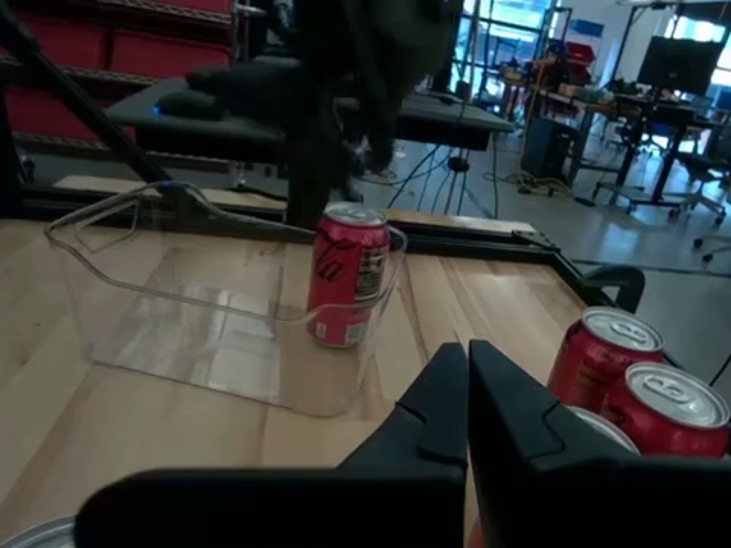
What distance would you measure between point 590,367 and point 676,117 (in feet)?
14.497

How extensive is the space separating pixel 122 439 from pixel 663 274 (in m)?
3.502

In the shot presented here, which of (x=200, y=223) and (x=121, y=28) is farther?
(x=121, y=28)

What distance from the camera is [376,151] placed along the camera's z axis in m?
0.412

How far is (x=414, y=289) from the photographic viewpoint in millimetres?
599

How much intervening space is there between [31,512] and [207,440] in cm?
10.1

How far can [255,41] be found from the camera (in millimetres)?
2537

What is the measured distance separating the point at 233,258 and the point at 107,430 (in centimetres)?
29.0

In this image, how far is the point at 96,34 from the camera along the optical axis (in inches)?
95.71

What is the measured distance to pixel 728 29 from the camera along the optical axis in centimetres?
408.5

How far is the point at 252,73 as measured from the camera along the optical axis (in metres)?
0.313

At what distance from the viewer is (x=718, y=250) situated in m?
3.475

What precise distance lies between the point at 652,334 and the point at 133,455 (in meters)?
0.353

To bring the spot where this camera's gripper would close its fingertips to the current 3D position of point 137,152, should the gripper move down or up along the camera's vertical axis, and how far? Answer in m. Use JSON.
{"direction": "up", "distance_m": 0.163}

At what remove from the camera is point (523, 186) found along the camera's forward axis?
4.411 metres

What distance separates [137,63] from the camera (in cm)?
250.3

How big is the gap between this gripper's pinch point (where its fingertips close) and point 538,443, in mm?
47

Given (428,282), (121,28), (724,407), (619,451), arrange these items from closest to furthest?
(619,451) → (724,407) → (428,282) → (121,28)

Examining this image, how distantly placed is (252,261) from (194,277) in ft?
0.254

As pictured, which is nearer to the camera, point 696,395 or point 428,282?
point 696,395

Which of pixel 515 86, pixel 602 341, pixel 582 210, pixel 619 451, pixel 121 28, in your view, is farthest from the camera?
pixel 515 86

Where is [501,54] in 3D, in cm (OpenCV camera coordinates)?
(127.6, -205.6, 453.4)

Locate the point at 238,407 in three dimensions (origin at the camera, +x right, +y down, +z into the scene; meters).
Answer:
(-0.096, 0.101, 0.386)

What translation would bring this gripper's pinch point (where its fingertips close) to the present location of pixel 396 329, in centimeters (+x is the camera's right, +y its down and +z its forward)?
(1.3, 3.8, 40.4)

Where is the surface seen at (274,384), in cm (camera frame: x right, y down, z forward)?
(-7.3, 9.0, 41.4)

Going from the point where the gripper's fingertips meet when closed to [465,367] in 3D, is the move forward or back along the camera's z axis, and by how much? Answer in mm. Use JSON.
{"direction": "back", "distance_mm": 19}

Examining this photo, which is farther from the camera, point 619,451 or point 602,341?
point 602,341
